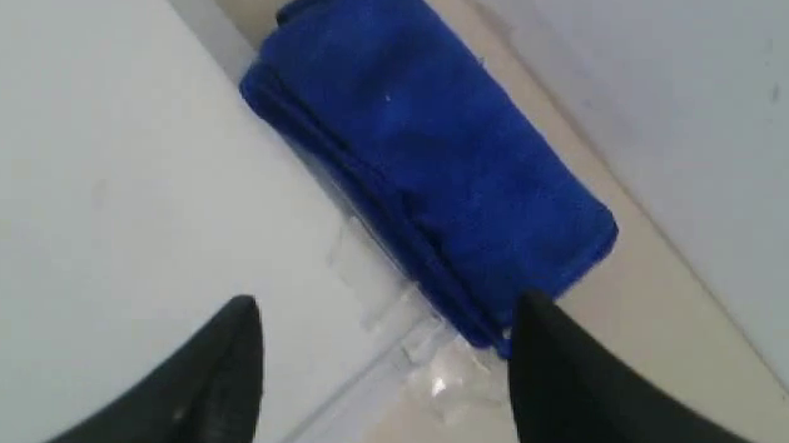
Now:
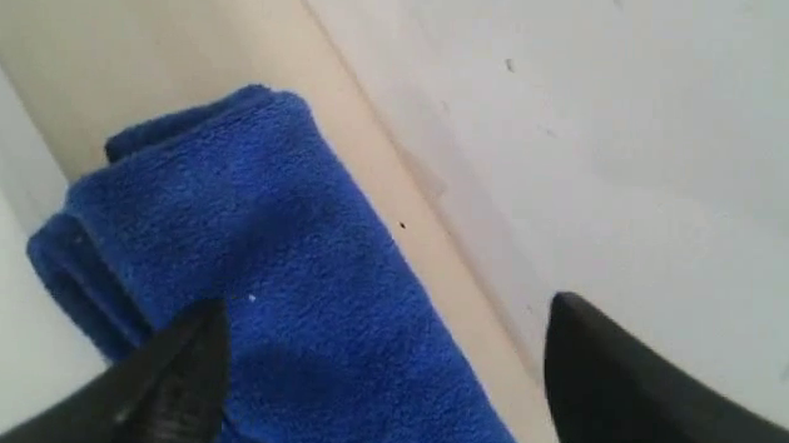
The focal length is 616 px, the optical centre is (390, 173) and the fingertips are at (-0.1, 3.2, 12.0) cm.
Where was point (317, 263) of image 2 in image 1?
[426, 75]
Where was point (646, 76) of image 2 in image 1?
out of view
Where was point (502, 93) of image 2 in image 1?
out of view
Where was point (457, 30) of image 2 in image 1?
out of view
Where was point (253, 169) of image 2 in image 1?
[374, 20]
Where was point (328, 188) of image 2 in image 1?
[427, 27]
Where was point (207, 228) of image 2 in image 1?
[350, 59]
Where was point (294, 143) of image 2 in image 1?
out of view
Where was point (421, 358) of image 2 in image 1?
[505, 128]
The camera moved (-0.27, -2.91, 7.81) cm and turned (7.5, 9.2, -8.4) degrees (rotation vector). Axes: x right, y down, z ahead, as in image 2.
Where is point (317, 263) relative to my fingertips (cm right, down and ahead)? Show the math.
In image 1: (426, 75)
Lens distortion: small
With the camera's turn undone = (426, 75) rotated by (-7.5, -9.2, 8.4) degrees = (335, 155)
Shift in y = 155 - 263 = -108 px
Pixels from centre = 155 - 173 = -18 px
Depth = (focal length * move down - pixels from centre * move ahead) / shift = (616 * (-2.91) - (-18) * 7.81) / (-108) = (-1792.56 - (-140.58)) / (-108) = -1651.98 / (-108) = 15.3 cm
Right of the camera = (x - centre x) * depth / focal length = (317 - 390) * 15.3 / 616 = -1.8 cm
Down from the camera = (y - centre y) * depth / focal length = (263 - 173) * 15.3 / 616 = 2.2 cm
From the fingertips = (right, down, depth) - fingertips = (-1.8, 2.2, 15.3) - (-0.1, 3.2, 12.0) = (-1.7, -1.0, 3.3) cm
Would closing now pinch that exact spot? no
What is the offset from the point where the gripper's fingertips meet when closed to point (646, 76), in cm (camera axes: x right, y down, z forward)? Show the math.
In image 1: out of view, so can't triangulate
Depth by eye: about 14.0 cm
Right of the camera = (x - centre x) * depth / focal length = (646 - 390) * 14.0 / 616 = 5.8 cm
Down from the camera = (y - centre y) * depth / focal length = (76 - 173) * 14.0 / 616 = -2.2 cm
From the fingertips = (right, down, depth) - fingertips = (5.8, -2.2, 14.0) - (-0.1, 3.2, 12.0) = (5.9, -5.4, 2.0) cm
Would closing now pinch that exact spot? no
